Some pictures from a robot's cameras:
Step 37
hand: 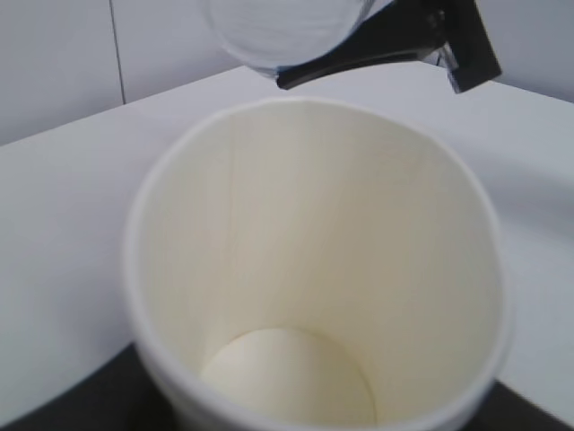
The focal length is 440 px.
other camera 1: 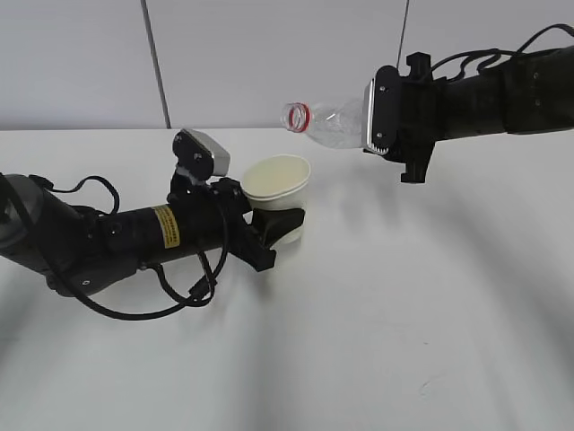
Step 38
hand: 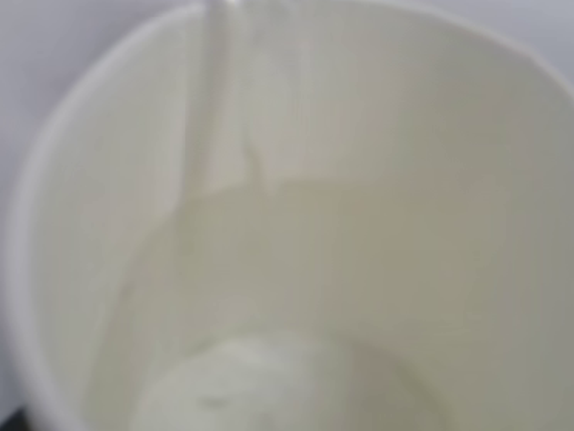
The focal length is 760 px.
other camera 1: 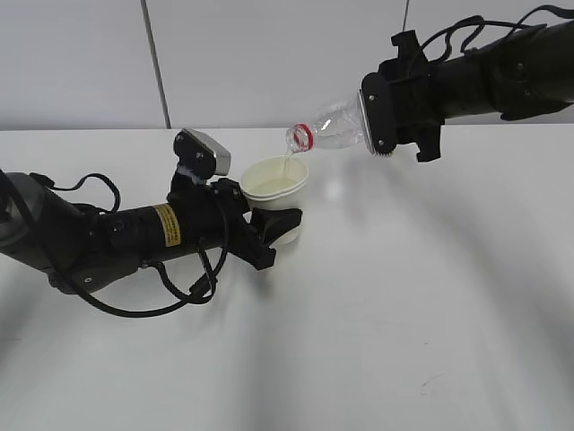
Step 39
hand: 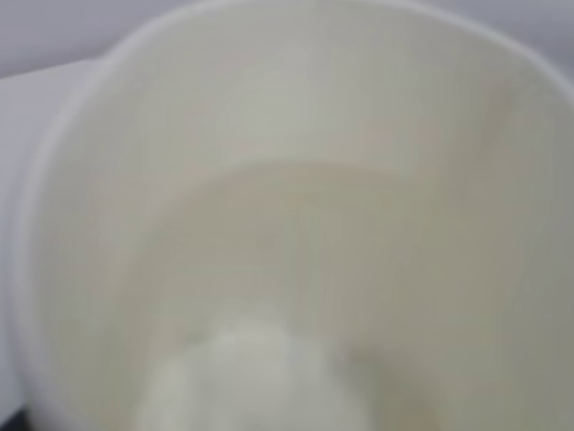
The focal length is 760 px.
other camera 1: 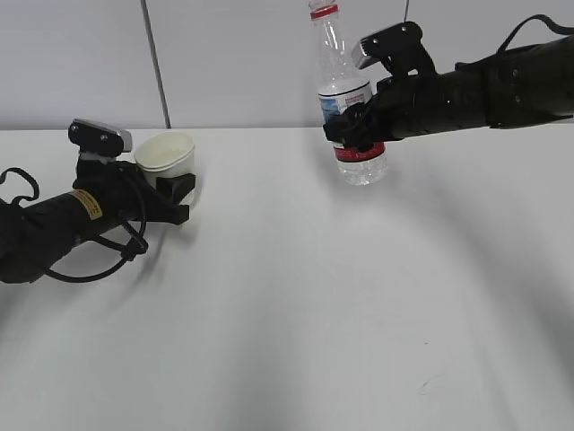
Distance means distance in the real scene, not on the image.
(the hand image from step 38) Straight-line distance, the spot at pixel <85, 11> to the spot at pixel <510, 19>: 24 cm.
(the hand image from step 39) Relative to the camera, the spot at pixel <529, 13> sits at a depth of 35 cm.
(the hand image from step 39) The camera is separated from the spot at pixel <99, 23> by 30 cm.
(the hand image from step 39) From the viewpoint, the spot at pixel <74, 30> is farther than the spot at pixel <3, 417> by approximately 12 cm.
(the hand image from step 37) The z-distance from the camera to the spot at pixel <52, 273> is 23 cm.
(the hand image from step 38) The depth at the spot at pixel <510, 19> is 43 cm.
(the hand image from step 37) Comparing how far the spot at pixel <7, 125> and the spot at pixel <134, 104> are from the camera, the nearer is the spot at pixel <7, 125>.
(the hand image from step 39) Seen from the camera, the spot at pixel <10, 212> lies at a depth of 23 cm.
